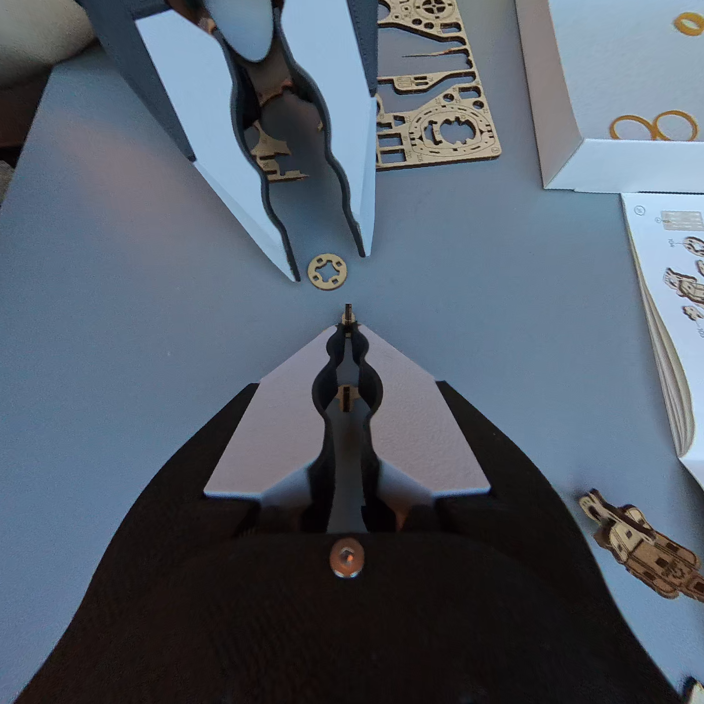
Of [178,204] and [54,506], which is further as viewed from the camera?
[178,204]

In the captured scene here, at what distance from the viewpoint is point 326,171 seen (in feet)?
0.607

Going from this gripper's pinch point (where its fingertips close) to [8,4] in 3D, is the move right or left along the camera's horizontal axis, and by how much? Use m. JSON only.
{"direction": "left", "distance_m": 0.203}

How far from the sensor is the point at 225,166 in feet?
0.399

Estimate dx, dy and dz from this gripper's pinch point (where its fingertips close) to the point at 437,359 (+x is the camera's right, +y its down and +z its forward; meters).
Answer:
(0.047, 0.017, 0.005)

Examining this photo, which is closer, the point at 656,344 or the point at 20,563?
the point at 20,563

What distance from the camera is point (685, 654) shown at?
4.99 inches

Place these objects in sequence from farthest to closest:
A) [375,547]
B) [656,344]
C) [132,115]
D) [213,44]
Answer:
1. [132,115]
2. [656,344]
3. [213,44]
4. [375,547]

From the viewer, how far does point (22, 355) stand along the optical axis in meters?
0.157

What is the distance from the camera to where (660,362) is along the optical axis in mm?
156

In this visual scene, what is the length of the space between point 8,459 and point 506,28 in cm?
40.8

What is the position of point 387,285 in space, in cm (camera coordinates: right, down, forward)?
(2.0, -3.8, 16.8)

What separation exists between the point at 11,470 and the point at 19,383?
0.142 ft

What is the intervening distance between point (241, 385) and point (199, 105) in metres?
0.118

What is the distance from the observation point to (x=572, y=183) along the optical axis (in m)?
0.176

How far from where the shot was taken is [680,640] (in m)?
0.128

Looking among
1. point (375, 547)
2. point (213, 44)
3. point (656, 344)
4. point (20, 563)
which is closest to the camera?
point (375, 547)

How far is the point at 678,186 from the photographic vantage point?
0.176 meters

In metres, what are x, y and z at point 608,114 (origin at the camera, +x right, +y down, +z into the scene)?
(0.171, -0.159, 0.197)

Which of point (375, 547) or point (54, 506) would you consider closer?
point (375, 547)

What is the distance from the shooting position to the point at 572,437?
148 mm

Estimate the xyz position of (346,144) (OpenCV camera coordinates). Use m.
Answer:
(-0.002, -0.087, 0.124)

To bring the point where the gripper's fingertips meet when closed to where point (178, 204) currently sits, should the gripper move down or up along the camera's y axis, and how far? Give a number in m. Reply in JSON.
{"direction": "up", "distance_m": 0.077}

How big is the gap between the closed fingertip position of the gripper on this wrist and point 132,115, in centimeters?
20.5

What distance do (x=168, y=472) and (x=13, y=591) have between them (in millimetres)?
148

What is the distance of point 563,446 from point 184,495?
0.543ft

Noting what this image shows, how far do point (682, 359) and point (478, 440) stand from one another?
0.495 feet
